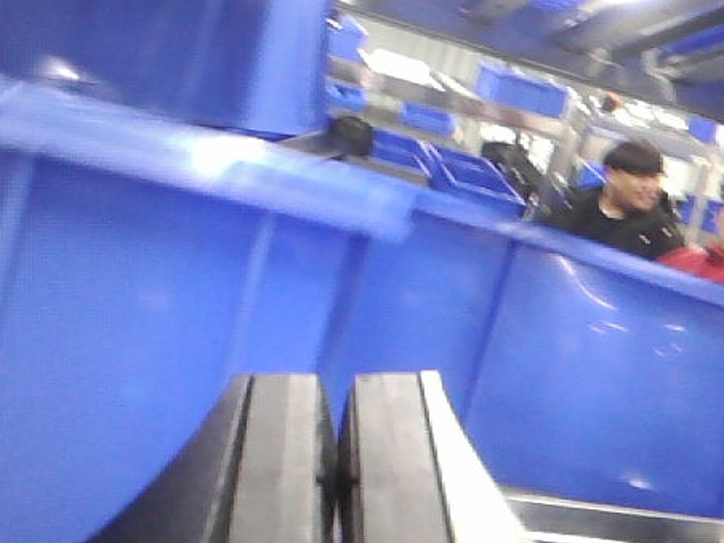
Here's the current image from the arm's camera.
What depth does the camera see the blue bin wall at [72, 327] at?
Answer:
25.1 cm
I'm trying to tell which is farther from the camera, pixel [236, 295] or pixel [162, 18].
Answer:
Pixel [162, 18]
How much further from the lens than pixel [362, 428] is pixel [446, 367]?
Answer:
45.5 cm
